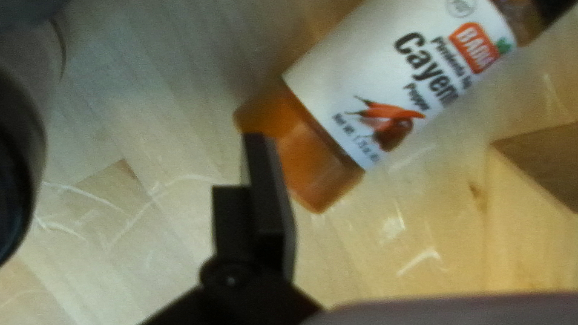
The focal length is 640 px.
d(pixel (351, 212), the orange spice jar at (401, 63)) ... 89 mm.
camera-to-pixel (318, 296) distance ... 280 mm.
pixel (351, 212) camera distance ... 264 mm.
sensor-to-pixel (457, 254) distance ... 288 mm.
Euclidean distance pixel (144, 14) to pixel (153, 223) ... 82 mm.
the orange spice jar at (401, 63) distance to camera ... 191 mm.
pixel (144, 14) depth from viewpoint ... 206 mm.
farther target (pixel (301, 129), pixel (258, 200)) ... Pixel (301, 129).
